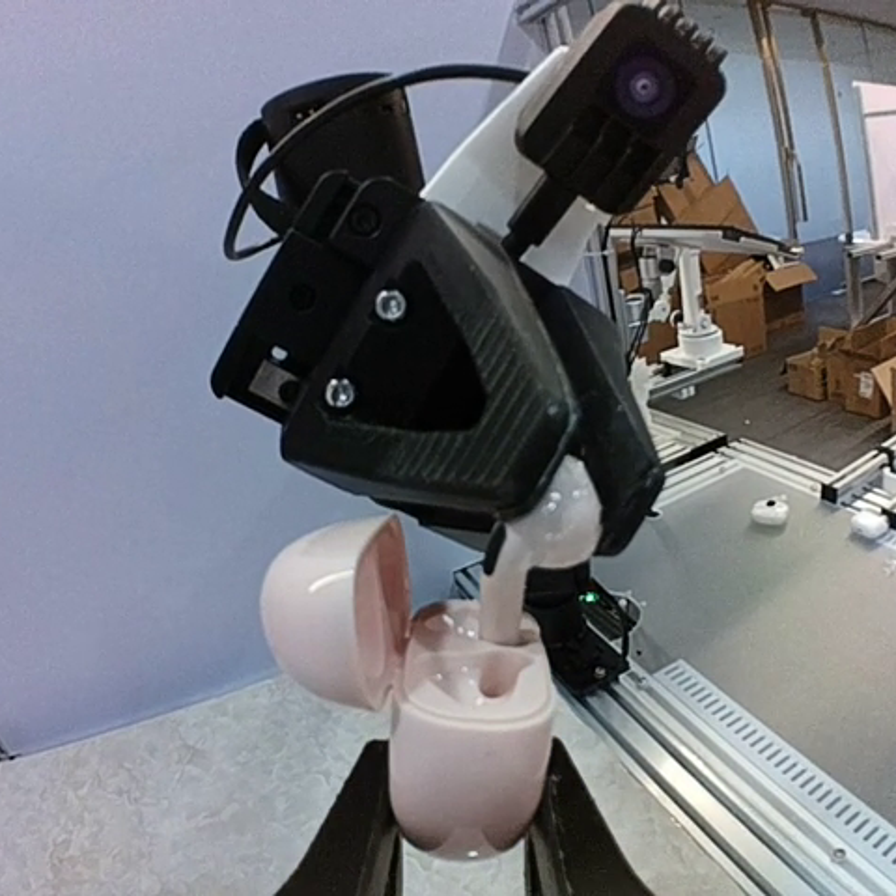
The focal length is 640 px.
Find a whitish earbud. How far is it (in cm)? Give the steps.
Pixel: (555, 519)
Opposite edges: (484, 611), (594, 487)
Size in the image = √((594 - 484)² + (611 - 487)²) = 166 px
Real size ≈ 2.2 cm
Distance from the camera = focal length · real size / size in the image = 640 · 2.2 / 166 = 8.5 cm
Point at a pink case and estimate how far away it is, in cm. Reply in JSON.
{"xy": [465, 747], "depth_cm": 6.4}
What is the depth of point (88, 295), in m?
0.611
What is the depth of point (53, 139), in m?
0.548
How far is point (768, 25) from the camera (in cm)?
382.4
